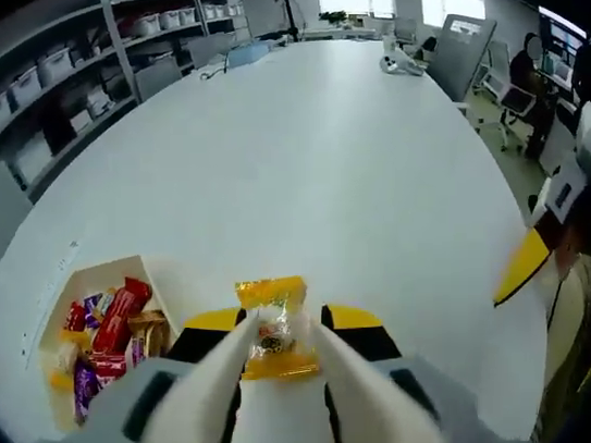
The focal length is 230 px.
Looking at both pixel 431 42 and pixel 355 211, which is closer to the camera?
pixel 355 211

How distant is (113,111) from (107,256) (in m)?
2.071

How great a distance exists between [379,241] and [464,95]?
685mm

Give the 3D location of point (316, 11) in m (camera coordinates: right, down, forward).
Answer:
(0.517, -4.241, 3.203)

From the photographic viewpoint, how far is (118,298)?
150 millimetres

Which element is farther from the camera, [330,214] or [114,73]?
[114,73]

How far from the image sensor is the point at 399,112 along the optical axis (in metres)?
0.332

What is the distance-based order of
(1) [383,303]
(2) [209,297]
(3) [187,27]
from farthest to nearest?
(3) [187,27], (2) [209,297], (1) [383,303]

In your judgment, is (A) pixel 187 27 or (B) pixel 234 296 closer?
(B) pixel 234 296

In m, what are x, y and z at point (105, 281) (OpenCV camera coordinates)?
(-0.189, 0.065, 0.167)

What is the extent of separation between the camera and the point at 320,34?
209.1cm

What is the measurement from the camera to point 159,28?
147.8 cm

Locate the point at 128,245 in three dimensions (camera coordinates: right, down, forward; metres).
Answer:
(-0.195, 0.032, 0.219)

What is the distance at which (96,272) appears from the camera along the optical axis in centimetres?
16.2

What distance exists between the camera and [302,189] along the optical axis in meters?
0.239

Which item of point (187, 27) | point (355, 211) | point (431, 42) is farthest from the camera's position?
point (431, 42)

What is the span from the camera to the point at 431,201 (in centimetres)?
20.3

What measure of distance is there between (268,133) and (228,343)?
0.315m

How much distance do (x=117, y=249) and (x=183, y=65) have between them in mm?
2816

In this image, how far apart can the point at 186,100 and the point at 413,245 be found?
715mm

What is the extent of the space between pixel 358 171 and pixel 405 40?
450.9cm

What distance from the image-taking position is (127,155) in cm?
39.7

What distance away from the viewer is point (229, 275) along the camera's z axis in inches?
7.20
